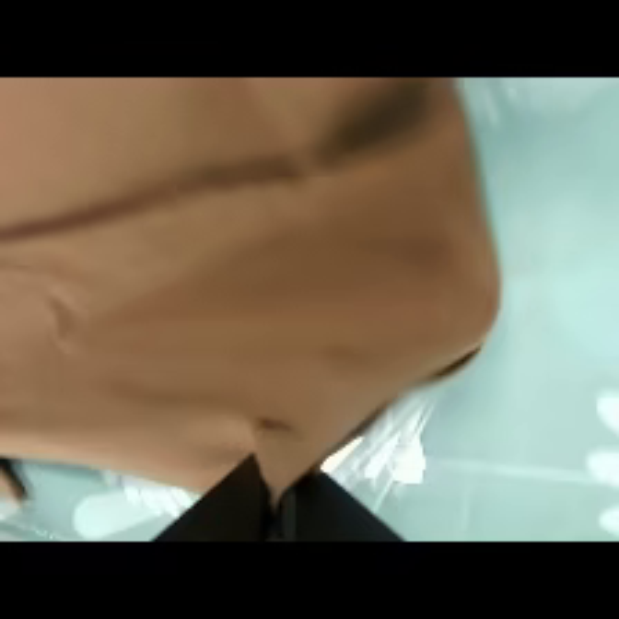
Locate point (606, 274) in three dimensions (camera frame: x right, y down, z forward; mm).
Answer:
(95, -19, 178)

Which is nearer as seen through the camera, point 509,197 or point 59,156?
point 509,197

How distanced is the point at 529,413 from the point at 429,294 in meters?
0.05

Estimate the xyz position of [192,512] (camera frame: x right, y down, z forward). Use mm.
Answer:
(-18, 39, 145)

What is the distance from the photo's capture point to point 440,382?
9.13 inches

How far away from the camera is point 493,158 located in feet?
0.60

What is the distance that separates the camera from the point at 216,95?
0.22 meters

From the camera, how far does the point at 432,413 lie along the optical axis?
0.792 feet

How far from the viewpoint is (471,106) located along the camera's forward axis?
17.9cm

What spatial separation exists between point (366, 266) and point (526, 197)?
61 millimetres

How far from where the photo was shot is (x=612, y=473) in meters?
0.21

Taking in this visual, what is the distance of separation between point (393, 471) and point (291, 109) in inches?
5.95

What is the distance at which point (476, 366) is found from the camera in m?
0.22

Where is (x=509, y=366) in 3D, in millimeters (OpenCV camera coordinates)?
(80, 7, 212)

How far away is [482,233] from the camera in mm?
196

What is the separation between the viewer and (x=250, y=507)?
149mm

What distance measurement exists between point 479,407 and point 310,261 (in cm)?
8.1

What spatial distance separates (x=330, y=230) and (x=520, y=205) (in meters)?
0.07

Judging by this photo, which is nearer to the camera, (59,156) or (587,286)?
(587,286)

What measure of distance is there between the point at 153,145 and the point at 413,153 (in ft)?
0.34
